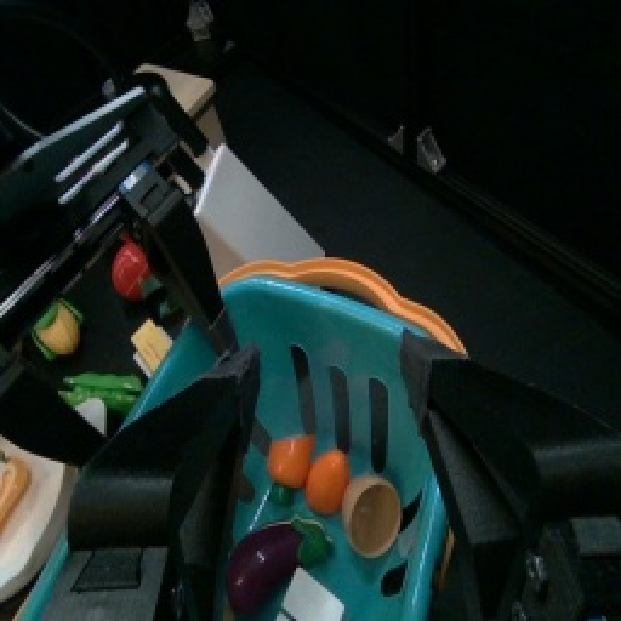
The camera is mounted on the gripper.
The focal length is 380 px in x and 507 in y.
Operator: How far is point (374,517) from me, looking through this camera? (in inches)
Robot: 10.4 inches.
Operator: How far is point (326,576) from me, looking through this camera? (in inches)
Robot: 10.7 inches.
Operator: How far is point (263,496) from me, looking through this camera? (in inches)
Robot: 12.2 inches.
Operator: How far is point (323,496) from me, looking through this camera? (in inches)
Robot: 11.1 inches.
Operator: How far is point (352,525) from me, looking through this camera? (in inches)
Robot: 10.3 inches.
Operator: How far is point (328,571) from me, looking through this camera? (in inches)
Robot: 10.8 inches.
